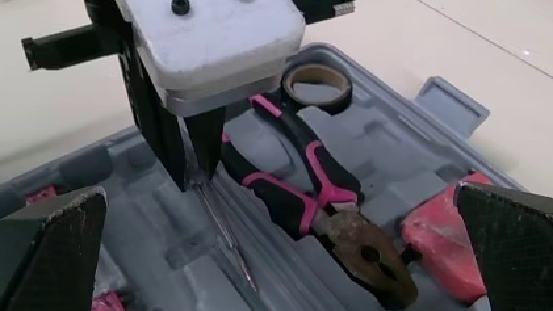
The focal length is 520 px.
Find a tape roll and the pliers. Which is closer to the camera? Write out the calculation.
Tape roll: pixel (306, 75), depth ≈ 34.0 cm
Pliers: pixel (361, 246), depth ≈ 24.7 cm
Compare the depths: 24.7 < 34.0
Closer: pliers
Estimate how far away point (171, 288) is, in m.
0.243
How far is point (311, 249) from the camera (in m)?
0.248
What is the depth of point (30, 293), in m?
0.066
